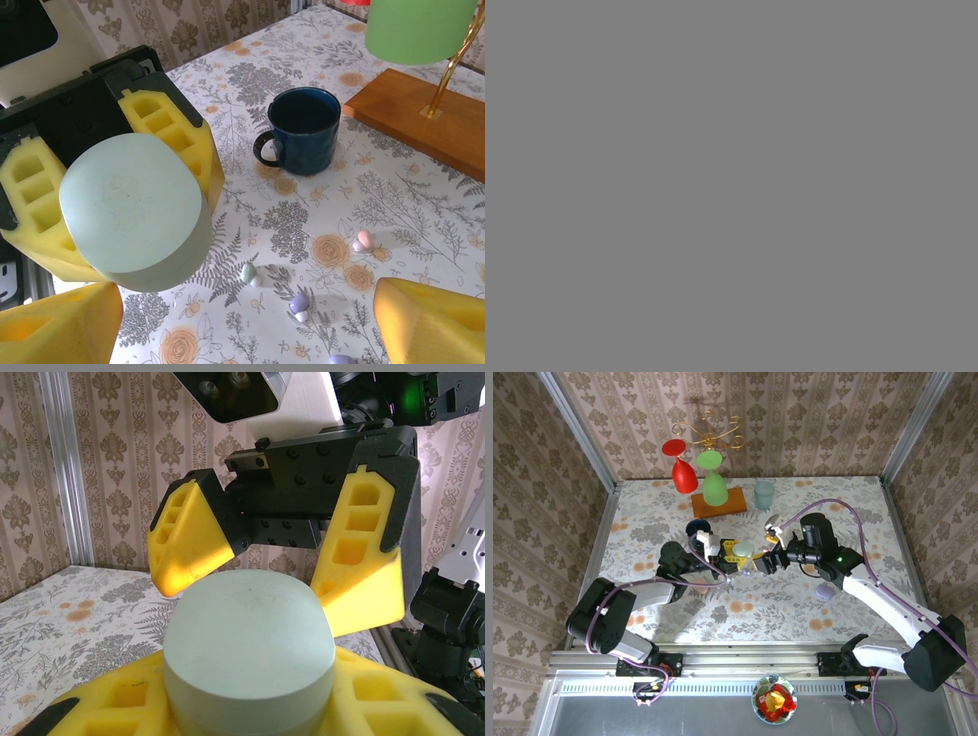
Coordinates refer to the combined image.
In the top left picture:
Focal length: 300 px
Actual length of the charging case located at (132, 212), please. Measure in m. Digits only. 0.057
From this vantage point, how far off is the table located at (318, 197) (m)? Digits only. 0.387
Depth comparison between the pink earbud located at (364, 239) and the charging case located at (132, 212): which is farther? pink earbud
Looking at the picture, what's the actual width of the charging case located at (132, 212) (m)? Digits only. 0.040
